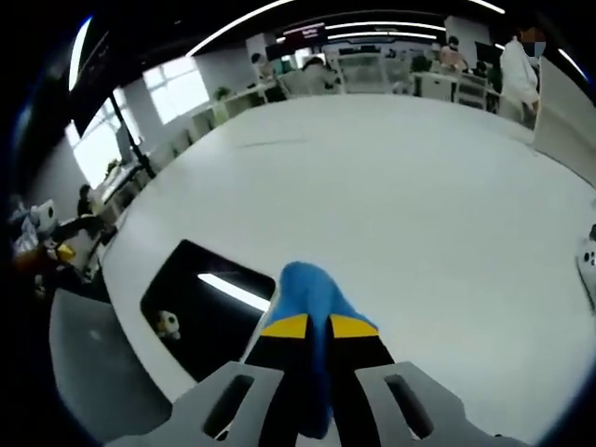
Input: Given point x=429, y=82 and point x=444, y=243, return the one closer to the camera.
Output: Point x=444, y=243.
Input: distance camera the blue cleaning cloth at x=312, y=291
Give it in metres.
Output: Approximately 0.12 meters.
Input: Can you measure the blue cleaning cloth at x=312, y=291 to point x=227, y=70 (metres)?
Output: Approximately 6.73 meters.
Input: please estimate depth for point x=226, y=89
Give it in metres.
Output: Approximately 3.49 meters.
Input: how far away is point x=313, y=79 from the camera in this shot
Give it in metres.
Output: Approximately 1.76 meters.
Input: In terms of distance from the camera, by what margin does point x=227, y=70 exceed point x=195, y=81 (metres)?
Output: Approximately 0.57 meters.
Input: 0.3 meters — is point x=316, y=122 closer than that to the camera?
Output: Nope.
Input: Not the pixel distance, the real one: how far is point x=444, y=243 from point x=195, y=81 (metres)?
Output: Approximately 6.18 meters.
